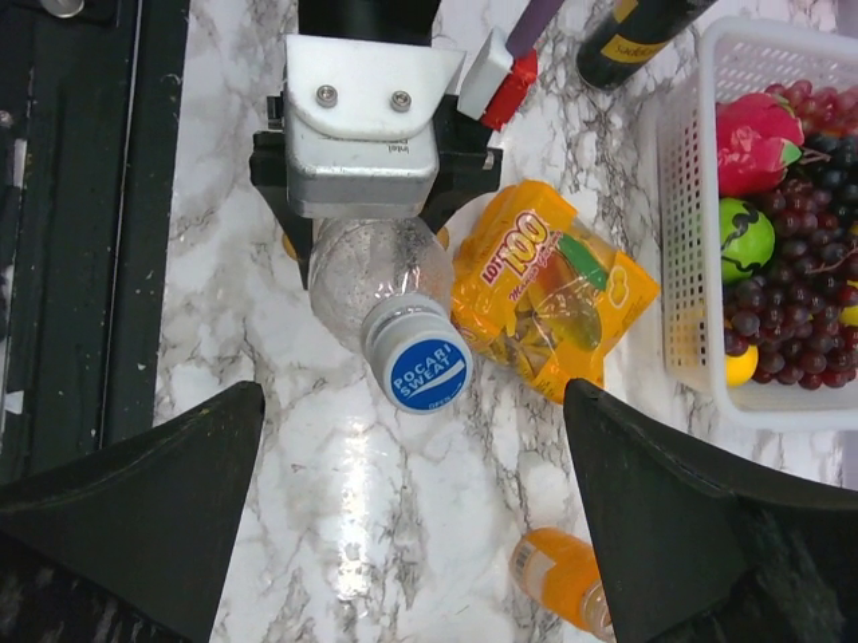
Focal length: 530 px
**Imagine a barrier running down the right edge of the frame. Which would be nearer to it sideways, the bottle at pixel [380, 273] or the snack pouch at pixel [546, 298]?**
The snack pouch.

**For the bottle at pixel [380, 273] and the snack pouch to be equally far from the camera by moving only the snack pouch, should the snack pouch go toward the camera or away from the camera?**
Toward the camera.

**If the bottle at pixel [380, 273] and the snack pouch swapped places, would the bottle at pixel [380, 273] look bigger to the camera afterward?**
No.

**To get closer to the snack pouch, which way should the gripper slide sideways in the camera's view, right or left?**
Right.

